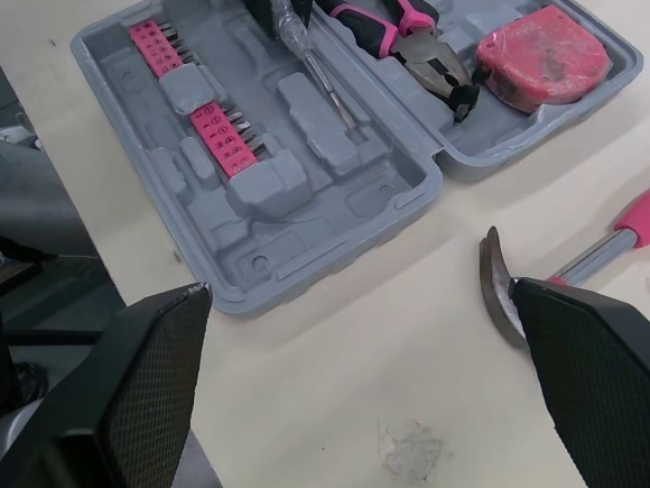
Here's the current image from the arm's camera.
Please work out how wide the rounded pink tape measure is. (Unit: cm)
~6.0 centimeters.

